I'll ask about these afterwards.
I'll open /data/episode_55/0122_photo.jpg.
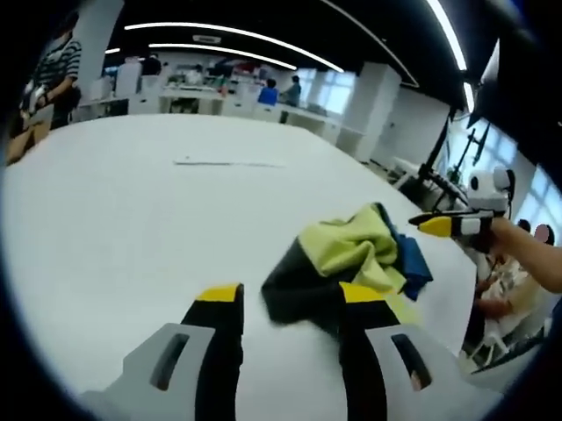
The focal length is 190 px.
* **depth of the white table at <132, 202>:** 8 inches
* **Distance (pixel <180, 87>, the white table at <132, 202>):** 208 inches
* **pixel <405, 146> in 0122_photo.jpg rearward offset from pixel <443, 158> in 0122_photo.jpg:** 117 inches
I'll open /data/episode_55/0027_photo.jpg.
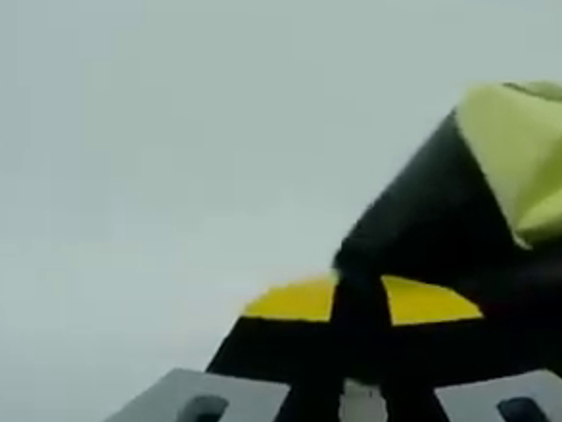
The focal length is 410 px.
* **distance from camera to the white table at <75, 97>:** 6 inches
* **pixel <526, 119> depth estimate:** 5 inches
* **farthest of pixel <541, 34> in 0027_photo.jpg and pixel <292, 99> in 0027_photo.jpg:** pixel <541, 34> in 0027_photo.jpg
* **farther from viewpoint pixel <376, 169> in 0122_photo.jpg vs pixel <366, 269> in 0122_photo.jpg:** pixel <376, 169> in 0122_photo.jpg
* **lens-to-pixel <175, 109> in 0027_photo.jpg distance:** 6 inches
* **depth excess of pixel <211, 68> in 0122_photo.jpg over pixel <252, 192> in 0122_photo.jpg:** 141 inches
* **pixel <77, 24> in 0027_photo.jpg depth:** 7 inches
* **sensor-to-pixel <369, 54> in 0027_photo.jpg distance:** 8 inches
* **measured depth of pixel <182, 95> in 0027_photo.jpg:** 6 inches
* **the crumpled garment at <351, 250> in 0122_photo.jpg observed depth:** 8 inches
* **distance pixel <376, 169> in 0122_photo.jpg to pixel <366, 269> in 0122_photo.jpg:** 169 inches
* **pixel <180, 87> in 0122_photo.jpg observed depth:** 139 inches
